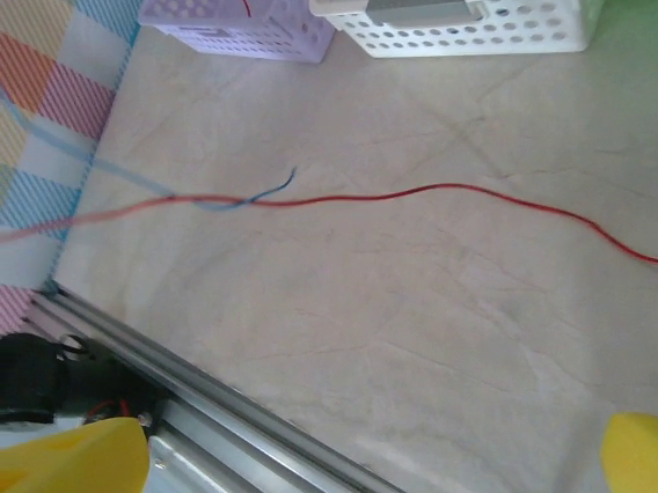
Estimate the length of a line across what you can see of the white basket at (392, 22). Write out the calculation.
Physical size ≈ 19.7 cm
Edges: (333, 23), (596, 23)
Size in pixels = 596 - 333 = 263 px
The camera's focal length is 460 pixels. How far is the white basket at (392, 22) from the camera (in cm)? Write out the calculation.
Depth = focal length * physical size / size in pixels = 460 * 19.7 / 263 = 34.5 cm
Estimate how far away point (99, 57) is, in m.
0.731
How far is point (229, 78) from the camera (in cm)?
54.7
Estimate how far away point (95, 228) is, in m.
0.654
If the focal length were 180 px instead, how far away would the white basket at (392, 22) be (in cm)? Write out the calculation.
Depth = focal length * physical size / size in pixels = 180 * 19.7 / 263 = 13.5 cm
